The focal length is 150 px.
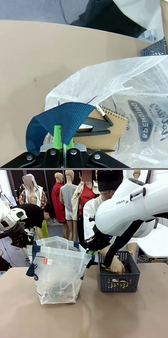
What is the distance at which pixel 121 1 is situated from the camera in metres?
0.501

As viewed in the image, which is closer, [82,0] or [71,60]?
[71,60]

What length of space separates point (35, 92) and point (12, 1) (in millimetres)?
1164

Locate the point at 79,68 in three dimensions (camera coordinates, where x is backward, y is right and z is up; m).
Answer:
(-0.439, -0.011, 0.045)

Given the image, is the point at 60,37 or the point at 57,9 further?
the point at 57,9

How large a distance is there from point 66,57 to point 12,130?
246mm

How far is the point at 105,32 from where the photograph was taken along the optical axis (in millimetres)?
477

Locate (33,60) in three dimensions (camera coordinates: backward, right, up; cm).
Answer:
(-38.8, -13.2, 6.2)

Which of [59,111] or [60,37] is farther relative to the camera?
[60,37]

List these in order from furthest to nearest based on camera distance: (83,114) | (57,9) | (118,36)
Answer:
(57,9), (118,36), (83,114)

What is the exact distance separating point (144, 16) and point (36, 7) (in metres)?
1.032

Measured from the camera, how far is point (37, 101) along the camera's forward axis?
388mm

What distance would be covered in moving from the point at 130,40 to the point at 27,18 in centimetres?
100.0

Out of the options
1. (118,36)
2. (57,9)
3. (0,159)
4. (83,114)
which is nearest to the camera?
(83,114)

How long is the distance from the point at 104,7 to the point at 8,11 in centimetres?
94.4

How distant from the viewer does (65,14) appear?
1.313 metres

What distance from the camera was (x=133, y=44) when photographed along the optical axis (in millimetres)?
521

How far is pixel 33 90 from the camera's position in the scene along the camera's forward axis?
385mm

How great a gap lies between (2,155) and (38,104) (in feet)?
0.577

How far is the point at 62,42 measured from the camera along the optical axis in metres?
0.422

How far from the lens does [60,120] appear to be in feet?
0.470

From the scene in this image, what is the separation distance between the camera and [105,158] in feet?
0.332

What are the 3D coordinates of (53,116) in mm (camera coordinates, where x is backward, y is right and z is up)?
(-149, -30, -32)
